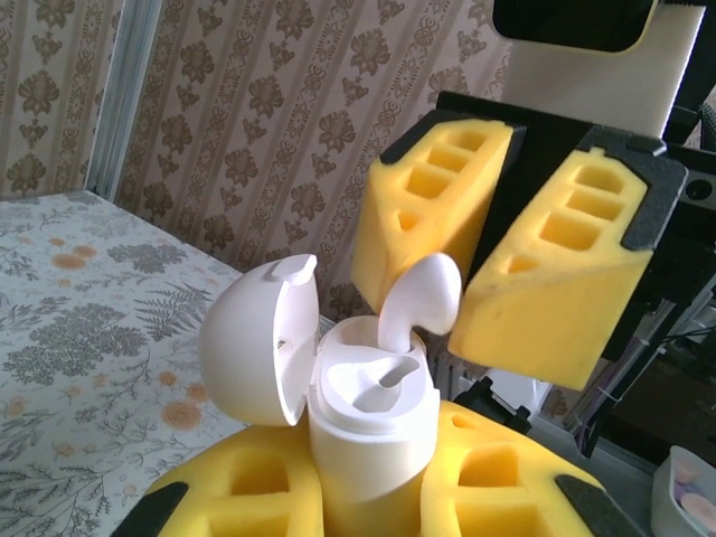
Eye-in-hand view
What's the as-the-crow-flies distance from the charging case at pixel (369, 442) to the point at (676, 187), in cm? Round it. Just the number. 9
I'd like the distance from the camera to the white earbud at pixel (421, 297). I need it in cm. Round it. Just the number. 7
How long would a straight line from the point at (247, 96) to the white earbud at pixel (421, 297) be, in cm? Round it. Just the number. 79
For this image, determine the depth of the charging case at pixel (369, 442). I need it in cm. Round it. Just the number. 6
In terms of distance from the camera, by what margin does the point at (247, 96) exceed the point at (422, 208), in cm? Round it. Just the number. 67
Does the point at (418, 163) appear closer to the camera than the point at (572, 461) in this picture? yes
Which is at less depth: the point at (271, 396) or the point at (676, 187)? point at (271, 396)
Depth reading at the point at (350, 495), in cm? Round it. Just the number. 6
